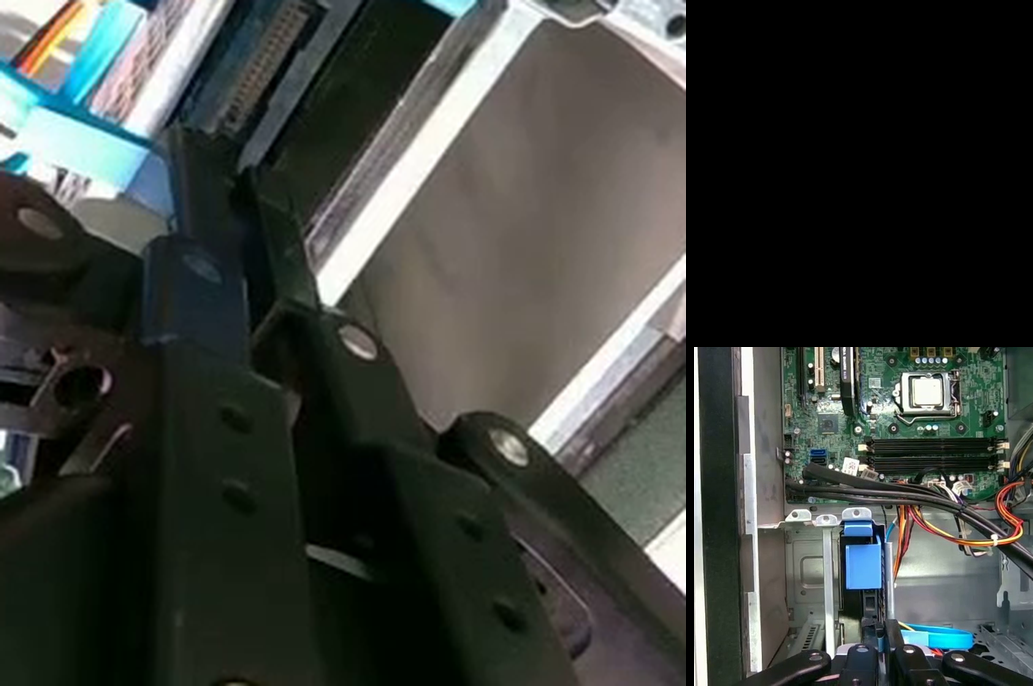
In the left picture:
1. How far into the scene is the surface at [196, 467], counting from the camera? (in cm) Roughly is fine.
Close to 9 cm.
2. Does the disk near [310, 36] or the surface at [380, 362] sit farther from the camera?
That would be the disk near [310, 36].
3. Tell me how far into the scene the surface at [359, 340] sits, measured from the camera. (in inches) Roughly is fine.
The camera is 5 in from the surface at [359, 340].
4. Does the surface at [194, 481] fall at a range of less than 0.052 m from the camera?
no
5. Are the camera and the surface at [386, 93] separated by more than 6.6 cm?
yes
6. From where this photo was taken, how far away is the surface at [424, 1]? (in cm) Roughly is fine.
Close to 15 cm.
